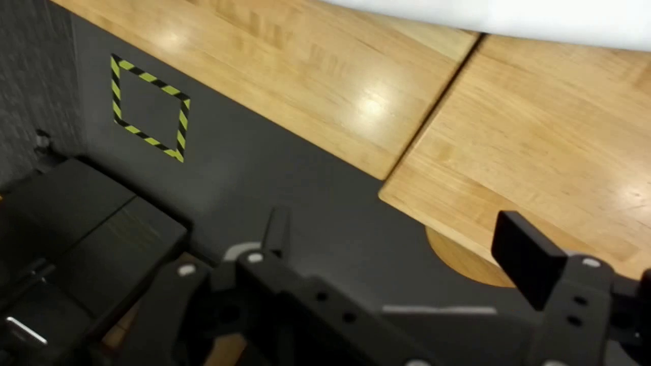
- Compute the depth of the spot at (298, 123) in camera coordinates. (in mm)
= 488
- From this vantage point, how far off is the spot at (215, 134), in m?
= 1.776
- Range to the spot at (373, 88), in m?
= 0.423
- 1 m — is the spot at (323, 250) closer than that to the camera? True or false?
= false
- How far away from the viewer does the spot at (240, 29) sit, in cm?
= 44.2
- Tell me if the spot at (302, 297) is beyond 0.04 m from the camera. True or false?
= true
